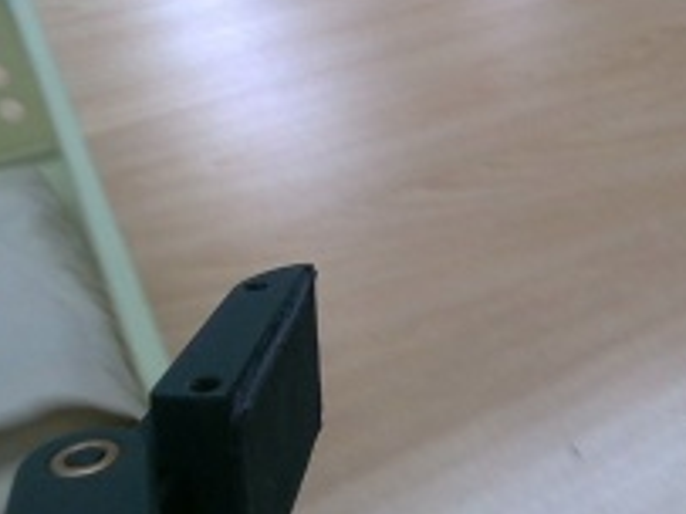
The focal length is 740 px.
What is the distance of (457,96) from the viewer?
0.346m

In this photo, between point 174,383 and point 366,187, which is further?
point 366,187

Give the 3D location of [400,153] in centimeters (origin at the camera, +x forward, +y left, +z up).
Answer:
(31.8, -2.6, 4.4)

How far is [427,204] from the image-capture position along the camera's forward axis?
29.3 centimetres

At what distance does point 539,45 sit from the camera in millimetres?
371

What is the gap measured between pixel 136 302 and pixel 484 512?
11.1 cm

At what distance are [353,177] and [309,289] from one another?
21.3 cm

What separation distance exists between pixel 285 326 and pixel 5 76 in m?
0.270

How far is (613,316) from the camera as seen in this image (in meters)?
0.244

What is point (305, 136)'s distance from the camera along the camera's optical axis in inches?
13.09

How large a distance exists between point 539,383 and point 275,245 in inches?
4.48

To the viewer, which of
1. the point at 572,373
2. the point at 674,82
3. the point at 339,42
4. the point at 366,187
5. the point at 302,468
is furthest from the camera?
the point at 339,42

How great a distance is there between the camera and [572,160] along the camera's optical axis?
1.001 feet

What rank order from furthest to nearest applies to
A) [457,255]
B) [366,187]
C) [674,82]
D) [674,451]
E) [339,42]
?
[339,42] → [674,82] → [366,187] → [457,255] → [674,451]

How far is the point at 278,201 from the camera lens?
30.3 centimetres

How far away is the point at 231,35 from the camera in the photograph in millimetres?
402

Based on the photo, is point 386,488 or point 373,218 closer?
point 386,488

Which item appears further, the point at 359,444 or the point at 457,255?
the point at 457,255

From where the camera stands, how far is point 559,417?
21.9cm

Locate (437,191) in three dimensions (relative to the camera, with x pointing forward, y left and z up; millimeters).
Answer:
(299, -40, 27)

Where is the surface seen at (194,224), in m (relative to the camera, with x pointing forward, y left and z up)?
(0.298, 0.056, 0.012)

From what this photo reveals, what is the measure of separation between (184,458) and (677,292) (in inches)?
8.71

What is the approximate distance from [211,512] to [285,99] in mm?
298
